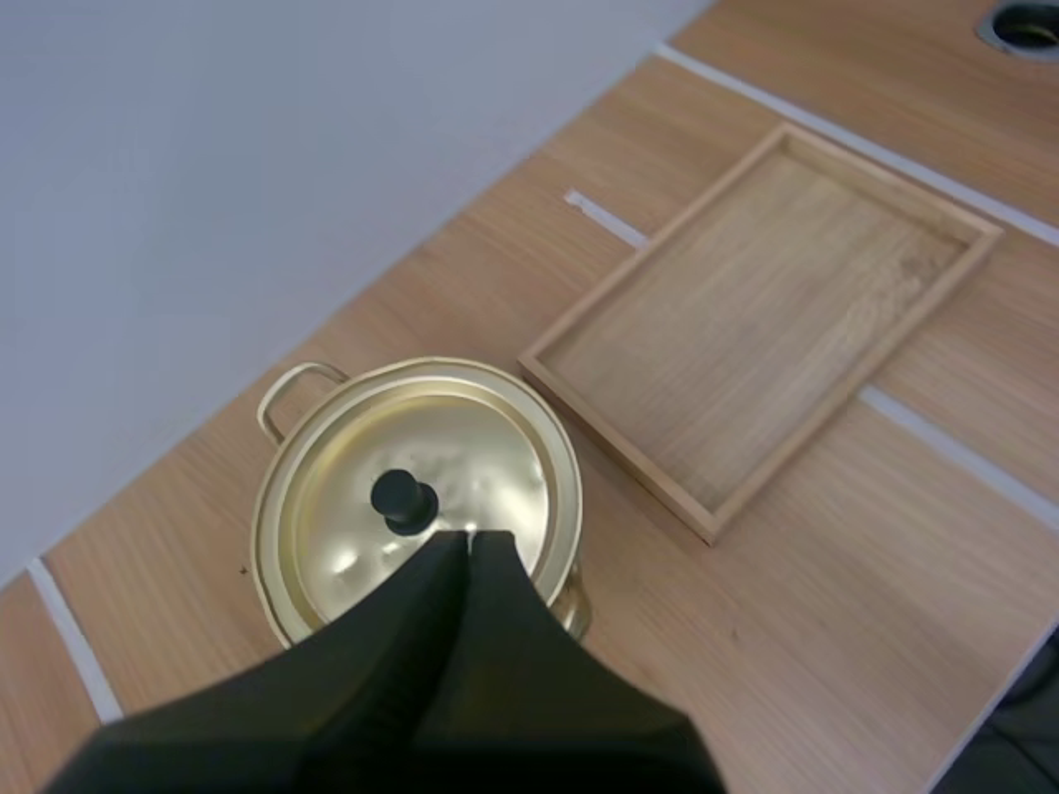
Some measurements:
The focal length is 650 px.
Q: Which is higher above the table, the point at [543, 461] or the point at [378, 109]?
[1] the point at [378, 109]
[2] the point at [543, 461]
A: 1
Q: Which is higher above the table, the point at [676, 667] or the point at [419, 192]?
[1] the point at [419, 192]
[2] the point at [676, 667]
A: 1
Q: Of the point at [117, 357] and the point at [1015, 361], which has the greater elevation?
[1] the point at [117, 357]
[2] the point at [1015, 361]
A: 1
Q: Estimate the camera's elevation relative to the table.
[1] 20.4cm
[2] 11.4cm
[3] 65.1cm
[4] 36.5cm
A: 4
